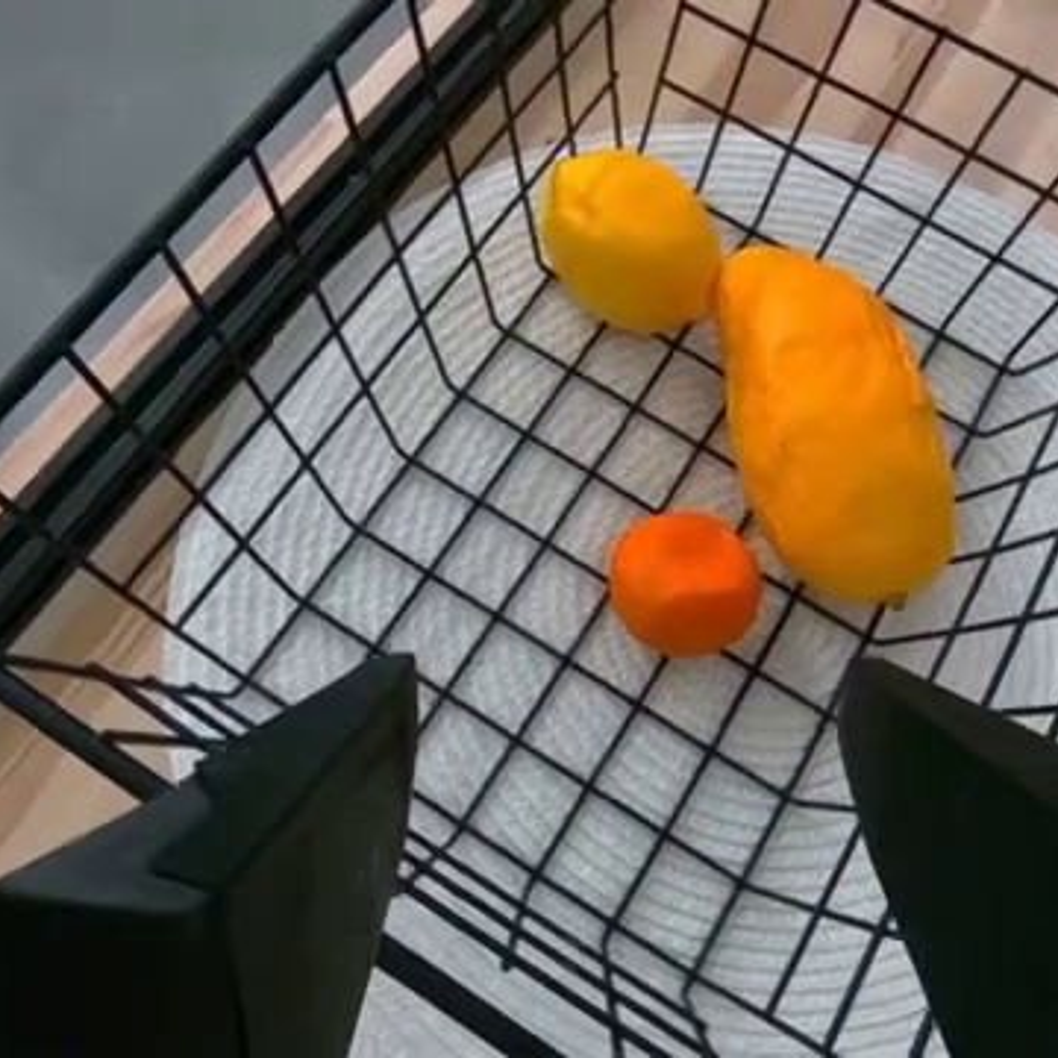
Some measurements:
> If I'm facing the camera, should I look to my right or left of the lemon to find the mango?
Left
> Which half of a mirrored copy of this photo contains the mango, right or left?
Left
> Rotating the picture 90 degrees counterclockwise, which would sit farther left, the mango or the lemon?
The lemon
